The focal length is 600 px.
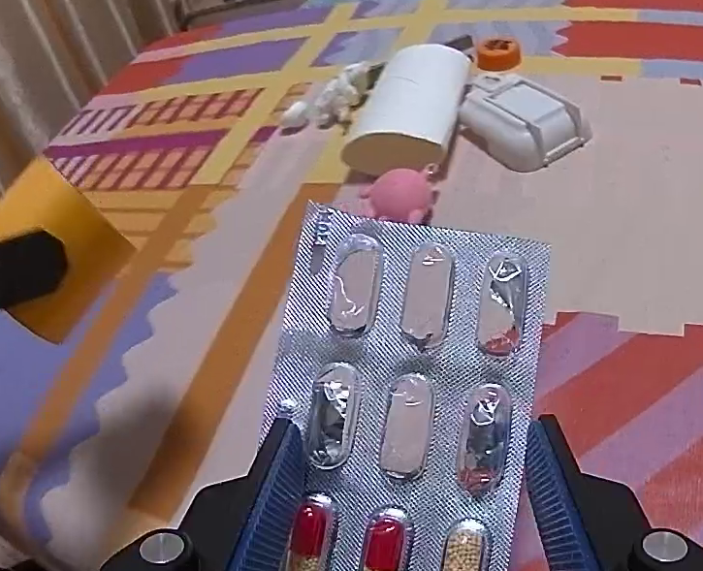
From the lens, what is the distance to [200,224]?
0.340m

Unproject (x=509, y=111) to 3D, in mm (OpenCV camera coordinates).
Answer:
(80, -91, 291)

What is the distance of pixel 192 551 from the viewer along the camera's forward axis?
7.6 centimetres

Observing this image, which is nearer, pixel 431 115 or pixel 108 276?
pixel 108 276

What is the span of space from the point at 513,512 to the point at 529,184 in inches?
7.93

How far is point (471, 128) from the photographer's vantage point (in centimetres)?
31.1

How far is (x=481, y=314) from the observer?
124 millimetres

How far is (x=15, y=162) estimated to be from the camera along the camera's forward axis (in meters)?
1.410

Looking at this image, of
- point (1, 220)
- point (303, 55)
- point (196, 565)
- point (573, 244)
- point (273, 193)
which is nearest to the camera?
point (196, 565)

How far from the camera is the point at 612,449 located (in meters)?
0.181

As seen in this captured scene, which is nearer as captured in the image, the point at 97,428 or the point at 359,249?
the point at 359,249

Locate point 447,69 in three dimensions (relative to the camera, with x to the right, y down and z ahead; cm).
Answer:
(5.4, -12.7, 33.0)

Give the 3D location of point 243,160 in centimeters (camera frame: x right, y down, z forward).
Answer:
(-7.0, -8.0, 37.5)

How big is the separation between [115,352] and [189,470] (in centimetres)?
9.2

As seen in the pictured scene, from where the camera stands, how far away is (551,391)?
0.204 metres

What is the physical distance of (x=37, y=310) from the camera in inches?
6.22

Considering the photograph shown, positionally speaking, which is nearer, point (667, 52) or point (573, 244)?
point (573, 244)

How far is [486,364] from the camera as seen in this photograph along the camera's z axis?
122mm

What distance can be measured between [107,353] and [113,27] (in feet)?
5.586

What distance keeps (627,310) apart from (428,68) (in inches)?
7.45

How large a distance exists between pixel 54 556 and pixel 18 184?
0.174m

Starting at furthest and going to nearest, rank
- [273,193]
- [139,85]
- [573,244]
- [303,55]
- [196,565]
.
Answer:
[139,85] → [303,55] → [273,193] → [573,244] → [196,565]

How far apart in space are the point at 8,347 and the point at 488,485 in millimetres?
317
